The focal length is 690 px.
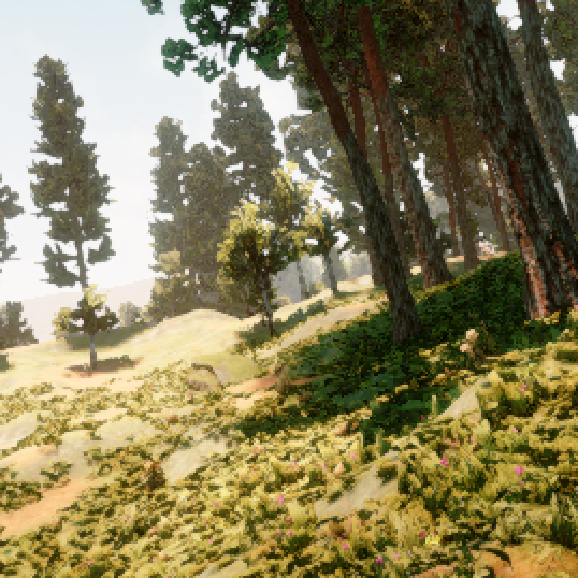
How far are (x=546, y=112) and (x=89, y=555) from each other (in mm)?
22682

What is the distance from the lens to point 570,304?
15.2m

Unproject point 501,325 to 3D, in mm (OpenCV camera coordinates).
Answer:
(4607, 650, 16374)

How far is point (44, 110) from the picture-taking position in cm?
5636

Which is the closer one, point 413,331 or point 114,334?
point 413,331

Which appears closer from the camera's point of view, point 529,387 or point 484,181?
point 529,387

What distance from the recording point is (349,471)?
9.90 m

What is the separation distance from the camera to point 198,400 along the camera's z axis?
66.5 feet

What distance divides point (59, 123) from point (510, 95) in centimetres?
4813

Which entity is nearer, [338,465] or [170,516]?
[338,465]

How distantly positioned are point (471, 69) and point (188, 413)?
11.9 m

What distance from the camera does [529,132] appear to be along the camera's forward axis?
1568 centimetres

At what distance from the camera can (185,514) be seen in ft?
43.7

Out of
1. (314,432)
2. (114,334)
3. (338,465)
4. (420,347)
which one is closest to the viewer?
(338,465)

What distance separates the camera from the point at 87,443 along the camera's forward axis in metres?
19.2

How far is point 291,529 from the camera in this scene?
27.2 ft

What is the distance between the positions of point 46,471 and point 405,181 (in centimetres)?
1890

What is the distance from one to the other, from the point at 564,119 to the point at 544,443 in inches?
920

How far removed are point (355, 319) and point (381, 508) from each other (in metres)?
22.9

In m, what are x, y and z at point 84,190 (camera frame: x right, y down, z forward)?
(-17.17, -8.35, 55.19)

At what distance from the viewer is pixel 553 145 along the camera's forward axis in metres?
27.1

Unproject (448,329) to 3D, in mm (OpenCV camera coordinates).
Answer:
(3871, 857, 18383)

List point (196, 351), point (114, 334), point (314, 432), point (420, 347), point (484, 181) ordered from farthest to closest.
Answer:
1. point (484, 181)
2. point (114, 334)
3. point (196, 351)
4. point (420, 347)
5. point (314, 432)
